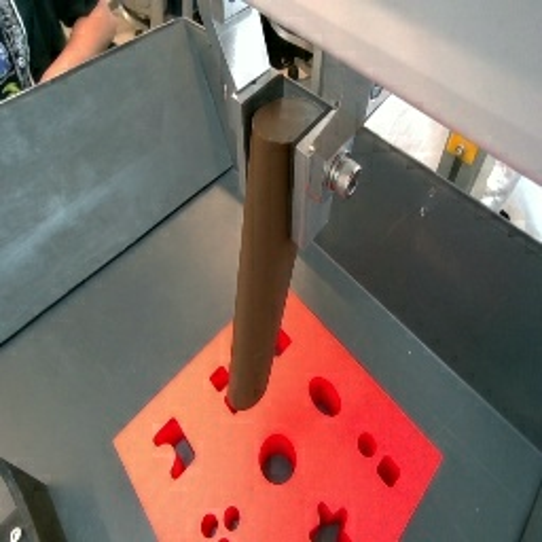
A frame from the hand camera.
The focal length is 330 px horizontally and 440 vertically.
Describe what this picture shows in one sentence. A metal gripper holds a long brown cylindrical rod above a red board with variously shaped holes, which sits in a grey bin.
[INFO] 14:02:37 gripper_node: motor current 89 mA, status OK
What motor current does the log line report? 89 mA
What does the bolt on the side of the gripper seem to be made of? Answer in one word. Metal
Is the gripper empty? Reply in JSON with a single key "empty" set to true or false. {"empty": false}
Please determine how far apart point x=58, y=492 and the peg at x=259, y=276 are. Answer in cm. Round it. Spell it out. thirty-four centimetres
